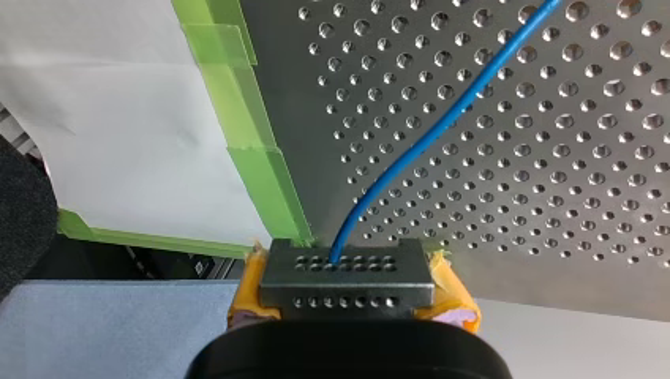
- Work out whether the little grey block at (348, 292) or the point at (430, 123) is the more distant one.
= point at (430, 123)
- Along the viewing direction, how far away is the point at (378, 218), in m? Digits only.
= 0.357
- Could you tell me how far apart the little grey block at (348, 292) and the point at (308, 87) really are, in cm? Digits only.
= 20.0
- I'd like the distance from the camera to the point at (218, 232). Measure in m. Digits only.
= 0.447
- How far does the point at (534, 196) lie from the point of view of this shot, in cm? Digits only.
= 29.6
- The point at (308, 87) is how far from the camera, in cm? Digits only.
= 28.7
